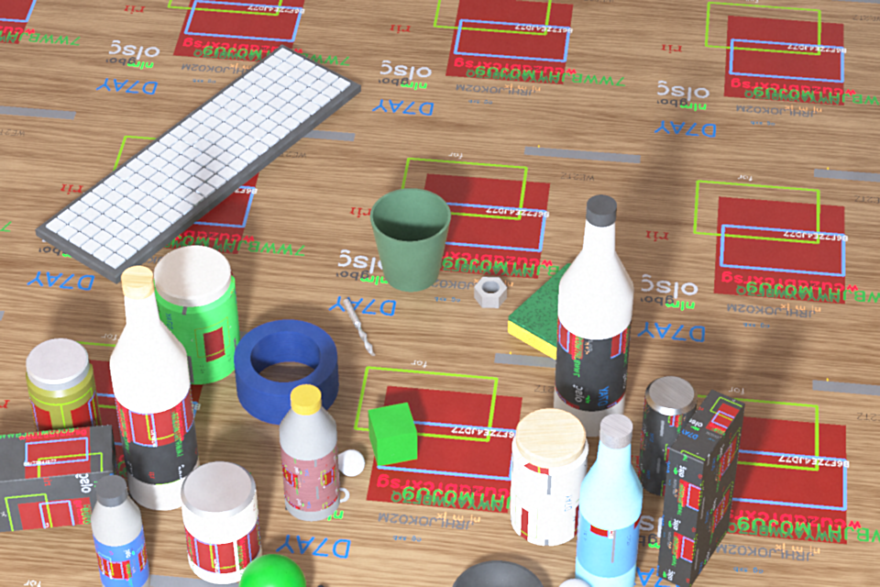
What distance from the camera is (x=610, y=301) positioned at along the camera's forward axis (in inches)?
90.57

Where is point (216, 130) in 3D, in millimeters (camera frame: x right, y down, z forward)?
(-270, -197, 2765)

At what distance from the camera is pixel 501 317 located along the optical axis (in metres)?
2.561

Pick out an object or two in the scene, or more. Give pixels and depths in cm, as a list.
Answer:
- can [663, 427]: 229.7 cm
- nut [490, 286]: 258.5 cm

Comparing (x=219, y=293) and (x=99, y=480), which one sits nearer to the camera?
(x=99, y=480)

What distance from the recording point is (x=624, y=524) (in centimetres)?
219.5

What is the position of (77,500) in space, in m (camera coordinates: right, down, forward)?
(-0.369, 0.210, 2.324)

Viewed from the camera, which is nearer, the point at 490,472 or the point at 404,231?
the point at 490,472

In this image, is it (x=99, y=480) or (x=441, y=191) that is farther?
(x=441, y=191)

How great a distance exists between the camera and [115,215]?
2.657m

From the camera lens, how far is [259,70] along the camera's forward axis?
2845mm

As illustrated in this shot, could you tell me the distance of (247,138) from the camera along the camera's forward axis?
275.4 cm

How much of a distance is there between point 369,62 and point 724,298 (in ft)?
1.930

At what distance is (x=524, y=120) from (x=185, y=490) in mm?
776

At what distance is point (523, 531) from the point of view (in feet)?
7.618

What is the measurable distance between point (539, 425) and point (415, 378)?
10.42 inches

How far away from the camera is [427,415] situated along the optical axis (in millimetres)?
2457

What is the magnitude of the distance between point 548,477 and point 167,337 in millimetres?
398
